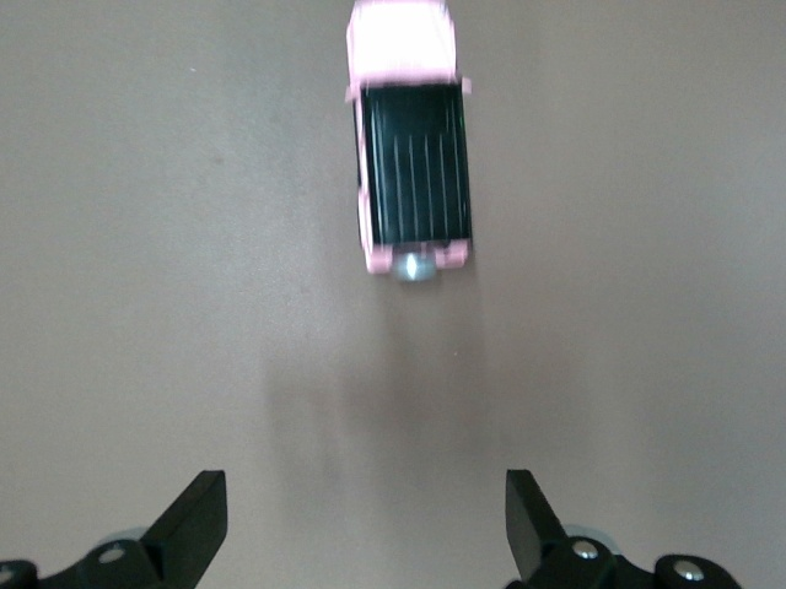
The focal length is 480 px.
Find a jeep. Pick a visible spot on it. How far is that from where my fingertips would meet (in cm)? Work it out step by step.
Where the fingertips would meet: at (366, 479), depth ≈ 16.4 cm
Jeep: at (412, 184), depth ≈ 21.0 cm
Forward = object depth − fingertip depth = 21.0 − 16.4 = 4.6 cm
Right of the fingertips ≈ 1.7 cm
Down from the fingertips ≈ -11.3 cm
Straight-line distance = √(forward² + right² + down²) = √(4.6² + 1.7² + (-11.3)²) = 12.3 cm
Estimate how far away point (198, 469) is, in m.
0.243
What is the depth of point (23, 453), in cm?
23.7
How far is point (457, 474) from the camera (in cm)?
25.1
